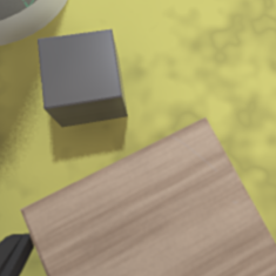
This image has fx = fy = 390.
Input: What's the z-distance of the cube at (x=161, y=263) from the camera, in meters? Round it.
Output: Close to 0.08 m.
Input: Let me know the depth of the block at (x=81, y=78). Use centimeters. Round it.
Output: Around 12 cm.
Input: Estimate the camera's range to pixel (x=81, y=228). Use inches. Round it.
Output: 3 in, roughly.
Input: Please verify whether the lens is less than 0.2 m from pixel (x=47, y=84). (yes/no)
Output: Yes
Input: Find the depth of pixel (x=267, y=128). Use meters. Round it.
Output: That's 0.13 m.
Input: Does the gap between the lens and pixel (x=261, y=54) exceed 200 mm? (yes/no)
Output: No
